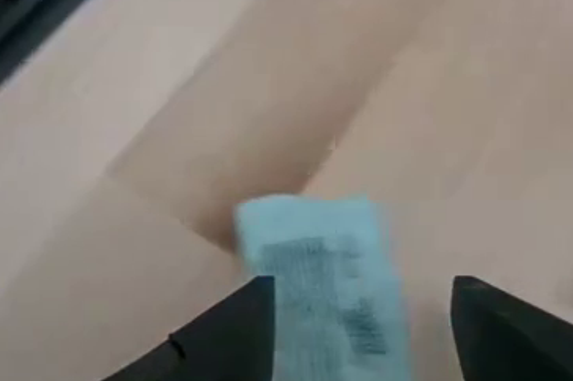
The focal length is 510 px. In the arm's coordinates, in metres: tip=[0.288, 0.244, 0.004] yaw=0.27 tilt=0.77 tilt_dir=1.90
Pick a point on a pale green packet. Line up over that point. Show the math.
Pale green packet: at (331, 320)
Where the gripper would land: (360, 308)
Offset right in the picture ≈ -0.008 m
Offset up in the picture ≈ -0.003 m
Picture right, in the arm's axes = (cos(yaw), sin(yaw)) = (cos(0.27), sin(0.27)) = (0.964, 0.267)
Picture up, in the arm's axes = (-sin(yaw), cos(yaw)) = (-0.267, 0.964)
Move = offset right * picture right + offset up * picture up = -0.008 * (0.964, 0.267) + (-0.003) * (-0.267, 0.964) = (-0.007, -0.005) m
Target = tip + move = (0.288, 0.244) + (-0.007, -0.005) = (0.281, 0.239) m
Distance to move = sqrt((-0.007)^2 + (-0.005)^2) = 0.009 m
Lined up before moving (within 0.02 m)? 0.009 < 0.02, so yes
